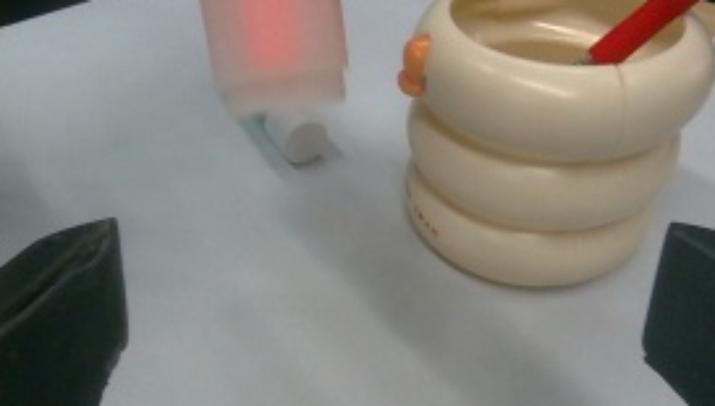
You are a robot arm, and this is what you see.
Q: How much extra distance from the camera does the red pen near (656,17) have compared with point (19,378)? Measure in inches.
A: Approximately 5.4 inches.
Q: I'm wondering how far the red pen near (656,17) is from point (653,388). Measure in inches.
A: Approximately 5.0 inches.
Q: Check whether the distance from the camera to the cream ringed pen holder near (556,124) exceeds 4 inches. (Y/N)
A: Y.
